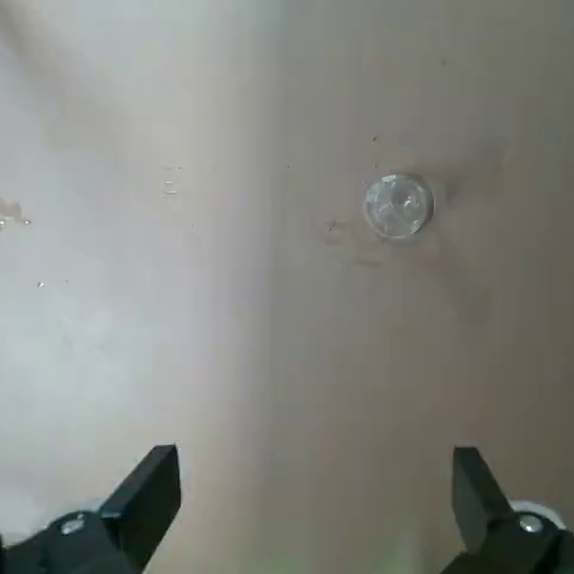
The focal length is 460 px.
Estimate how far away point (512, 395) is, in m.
0.651
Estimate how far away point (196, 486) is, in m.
0.675
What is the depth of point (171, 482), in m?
0.132
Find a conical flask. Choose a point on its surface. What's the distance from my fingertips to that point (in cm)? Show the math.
Where the fingertips would meet: at (319, 451), depth ≈ 15.6 cm
Conical flask: at (400, 207), depth ≈ 63.0 cm
Ahead = object depth - fingertip depth = 63.0 - 15.6 = 47.4 cm
Right of the fingertips ≈ 8.3 cm
Down from the fingertips ≈ -16.5 cm
Total distance = sqrt(ahead^2 + right^2 + down^2) = sqrt(47.4^2 + 8.3^2 + (-16.5)^2) = 50.9 cm
